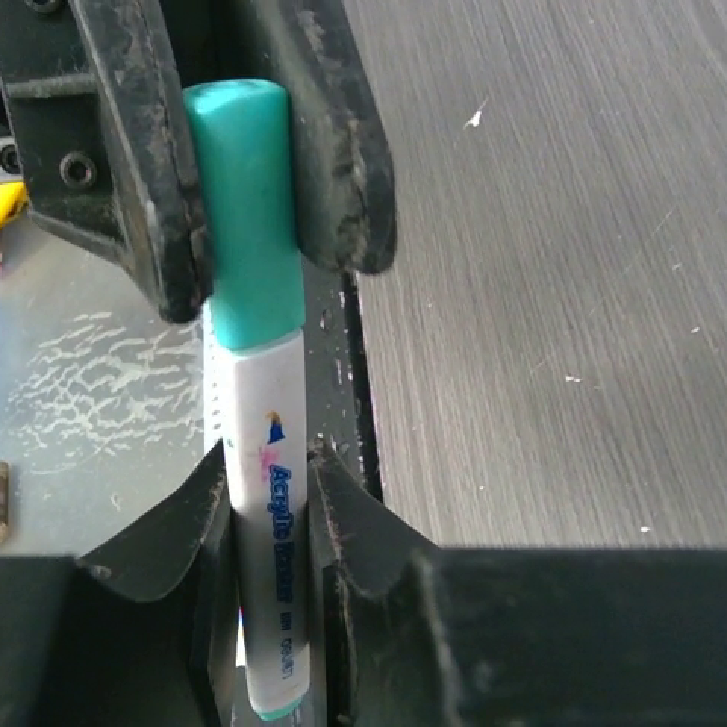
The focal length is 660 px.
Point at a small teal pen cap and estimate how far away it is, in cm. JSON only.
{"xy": [237, 109], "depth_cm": 7.5}
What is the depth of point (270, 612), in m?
0.113
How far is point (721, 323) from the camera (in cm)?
29.4
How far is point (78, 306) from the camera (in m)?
0.643
